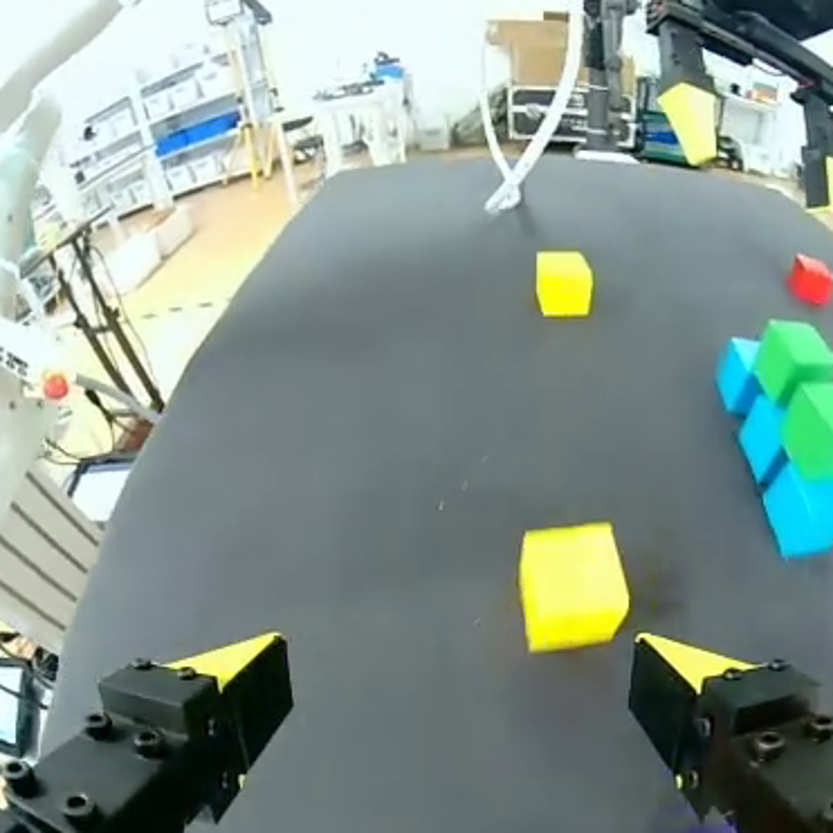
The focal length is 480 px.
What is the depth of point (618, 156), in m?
2.008
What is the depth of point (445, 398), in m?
0.241
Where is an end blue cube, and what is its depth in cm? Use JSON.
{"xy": [739, 389], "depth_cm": 21.8}
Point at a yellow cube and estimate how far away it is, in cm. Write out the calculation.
Pixel: (569, 569)
Edge pixels: (522, 592), (625, 580)
Span in the image = sqrt((625 - 522)^2 + (592 - 580)^2) = 104 px
True span ≈ 3.3 cm
Depth = focal length * true span / span in the image = 480 * 3.3 / 104 = 15.2 cm
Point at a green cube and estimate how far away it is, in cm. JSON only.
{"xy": [829, 434], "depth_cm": 14.4}
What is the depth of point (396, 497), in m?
0.203
